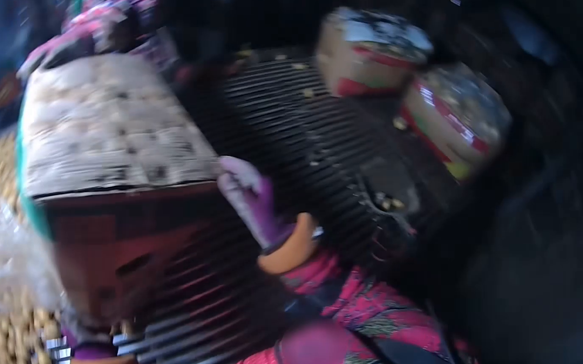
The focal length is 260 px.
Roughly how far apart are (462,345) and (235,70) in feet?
3.51

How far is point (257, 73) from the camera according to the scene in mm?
987

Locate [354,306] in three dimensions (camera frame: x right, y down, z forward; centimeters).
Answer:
(8.6, 16.8, 31.5)

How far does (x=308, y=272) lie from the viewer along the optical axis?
0.34 meters

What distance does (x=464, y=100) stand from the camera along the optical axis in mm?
774

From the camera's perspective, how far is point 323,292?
0.36 m

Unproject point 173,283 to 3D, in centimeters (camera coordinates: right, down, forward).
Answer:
(-25.9, 23.2, 51.2)

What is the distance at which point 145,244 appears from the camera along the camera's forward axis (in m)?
0.28

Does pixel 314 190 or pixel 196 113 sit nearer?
pixel 314 190

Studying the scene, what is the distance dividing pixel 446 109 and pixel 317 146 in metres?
0.51

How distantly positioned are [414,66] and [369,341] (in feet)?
3.09

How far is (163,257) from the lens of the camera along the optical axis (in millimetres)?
340

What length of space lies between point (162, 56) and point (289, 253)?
2.703 feet

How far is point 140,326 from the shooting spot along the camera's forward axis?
43.8 centimetres

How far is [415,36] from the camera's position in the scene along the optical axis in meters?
0.88

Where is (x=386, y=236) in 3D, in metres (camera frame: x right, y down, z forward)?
(0.274, 0.160, 0.711)

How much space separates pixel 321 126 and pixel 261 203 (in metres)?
0.66

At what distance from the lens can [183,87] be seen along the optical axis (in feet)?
2.85

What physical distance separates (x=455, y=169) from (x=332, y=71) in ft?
2.09
